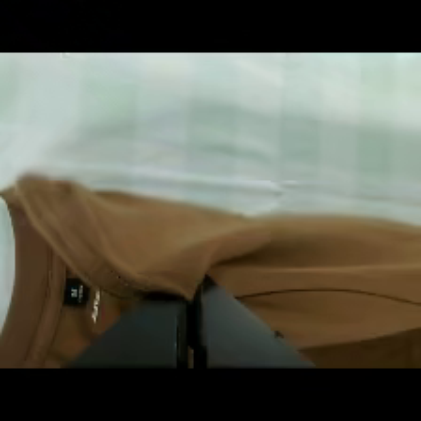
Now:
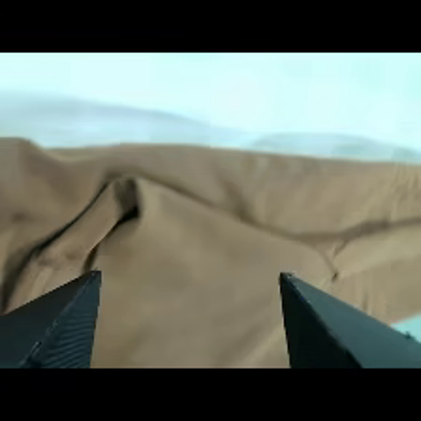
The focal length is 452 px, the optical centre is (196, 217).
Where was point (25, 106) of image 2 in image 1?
[92, 178]
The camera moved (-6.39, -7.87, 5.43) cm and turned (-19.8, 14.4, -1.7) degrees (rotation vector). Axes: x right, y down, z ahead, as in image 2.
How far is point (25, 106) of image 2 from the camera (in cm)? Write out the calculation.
In image 1: (92, 178)
Lens distortion: small
Without the rotation = (92, 178) rotated by (19.8, -14.4, 1.7) degrees = (-54, -12)
Disparity in y = -12 - 106 = -118 px
Pixels from centre = -12 - 217 = -229 px
Depth = (focal length * move down - pixels from centre * move ahead) / disparity = (452 * (-7.87) - (-229) * 5.43) / (-118) = (-3557.24 - (-1243.47)) / (-118) = -2313.77 / (-118) = 19.6 cm
